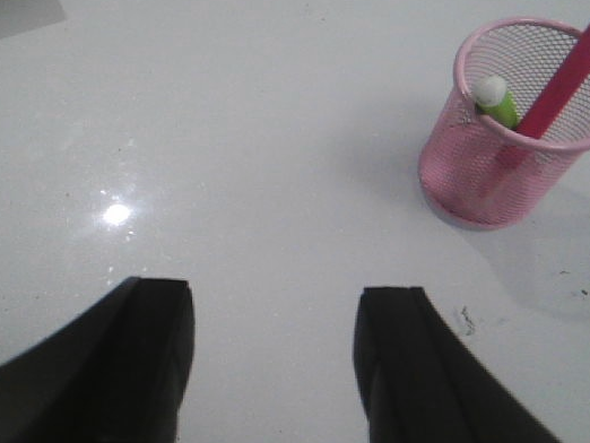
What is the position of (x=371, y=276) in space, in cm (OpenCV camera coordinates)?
(4.7, 3.3, 34.3)

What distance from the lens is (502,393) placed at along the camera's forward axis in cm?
8.5

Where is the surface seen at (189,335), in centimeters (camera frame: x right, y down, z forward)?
(-2.1, 2.3, 11.2)

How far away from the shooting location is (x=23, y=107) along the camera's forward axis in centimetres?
38.6

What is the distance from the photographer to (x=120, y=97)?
1.291ft

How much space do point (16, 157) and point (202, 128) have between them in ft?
0.410

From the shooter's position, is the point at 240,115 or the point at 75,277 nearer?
the point at 75,277

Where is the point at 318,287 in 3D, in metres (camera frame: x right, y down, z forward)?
(0.014, 0.040, 0.339)

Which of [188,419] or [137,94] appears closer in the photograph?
[188,419]

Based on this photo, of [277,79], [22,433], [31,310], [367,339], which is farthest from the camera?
[277,79]

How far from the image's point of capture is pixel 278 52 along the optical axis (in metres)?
0.417

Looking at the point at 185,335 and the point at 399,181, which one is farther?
the point at 399,181

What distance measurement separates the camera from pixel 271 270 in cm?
34.2

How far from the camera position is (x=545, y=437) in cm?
7.7

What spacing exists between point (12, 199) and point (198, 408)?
179 millimetres

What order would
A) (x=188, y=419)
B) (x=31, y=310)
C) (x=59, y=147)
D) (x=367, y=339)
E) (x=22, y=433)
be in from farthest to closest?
(x=59, y=147) > (x=31, y=310) > (x=188, y=419) > (x=367, y=339) > (x=22, y=433)

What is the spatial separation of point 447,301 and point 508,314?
36 mm

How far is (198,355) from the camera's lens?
317 mm

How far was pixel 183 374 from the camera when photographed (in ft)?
0.353

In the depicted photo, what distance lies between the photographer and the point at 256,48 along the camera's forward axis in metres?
0.418

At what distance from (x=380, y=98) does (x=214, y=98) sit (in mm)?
121

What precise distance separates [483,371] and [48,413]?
0.064 meters

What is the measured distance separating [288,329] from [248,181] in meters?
0.103
